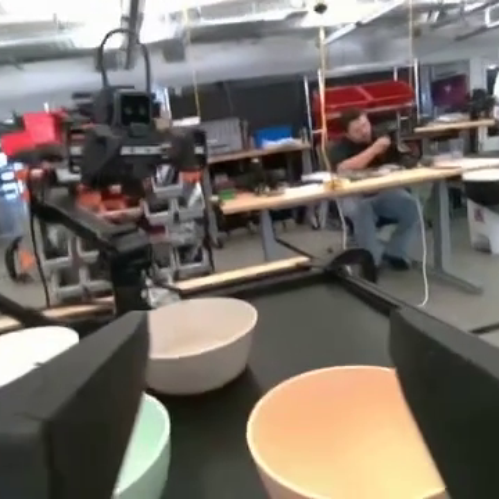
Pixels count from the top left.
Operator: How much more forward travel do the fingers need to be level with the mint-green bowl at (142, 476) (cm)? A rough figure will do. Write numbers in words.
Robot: twelve centimetres
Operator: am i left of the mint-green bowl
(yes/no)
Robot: no
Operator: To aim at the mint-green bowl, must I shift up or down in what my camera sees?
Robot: down
